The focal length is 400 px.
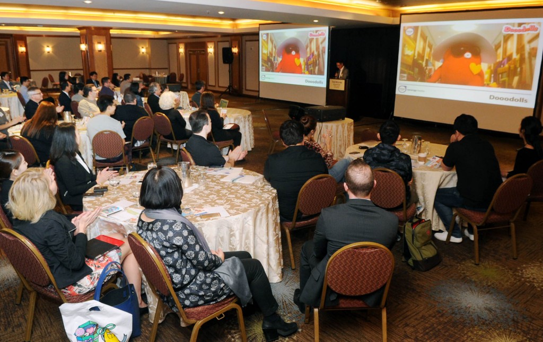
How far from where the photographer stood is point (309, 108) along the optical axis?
6508 mm

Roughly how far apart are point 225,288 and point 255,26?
1402 centimetres

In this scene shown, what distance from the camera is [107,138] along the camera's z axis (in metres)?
4.79

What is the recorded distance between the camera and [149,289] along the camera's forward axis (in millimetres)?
2586

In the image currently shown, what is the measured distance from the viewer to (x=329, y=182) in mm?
3180

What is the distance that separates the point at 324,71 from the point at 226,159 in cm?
891

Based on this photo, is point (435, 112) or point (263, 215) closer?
point (263, 215)

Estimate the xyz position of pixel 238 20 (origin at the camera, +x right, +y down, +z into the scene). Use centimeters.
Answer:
(-126, -572, 1531)

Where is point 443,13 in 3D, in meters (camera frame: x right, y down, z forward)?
(3.97, -3.65, 9.30)

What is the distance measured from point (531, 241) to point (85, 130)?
18.1 feet

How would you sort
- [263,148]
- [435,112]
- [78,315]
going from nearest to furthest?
[78,315] → [263,148] → [435,112]

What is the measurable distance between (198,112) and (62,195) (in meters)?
1.42

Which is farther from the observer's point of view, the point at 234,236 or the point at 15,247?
the point at 234,236

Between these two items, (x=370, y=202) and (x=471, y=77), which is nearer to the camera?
(x=370, y=202)

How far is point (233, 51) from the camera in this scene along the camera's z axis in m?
16.7

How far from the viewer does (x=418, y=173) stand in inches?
154

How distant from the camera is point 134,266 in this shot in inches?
105

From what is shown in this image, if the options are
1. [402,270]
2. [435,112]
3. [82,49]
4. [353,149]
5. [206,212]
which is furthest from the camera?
[82,49]

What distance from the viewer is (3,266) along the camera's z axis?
3402 millimetres

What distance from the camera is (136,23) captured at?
13.2 m

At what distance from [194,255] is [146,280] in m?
0.72

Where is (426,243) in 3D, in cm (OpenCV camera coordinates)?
(132, 62, 342)

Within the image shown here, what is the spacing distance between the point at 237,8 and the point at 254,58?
851 cm
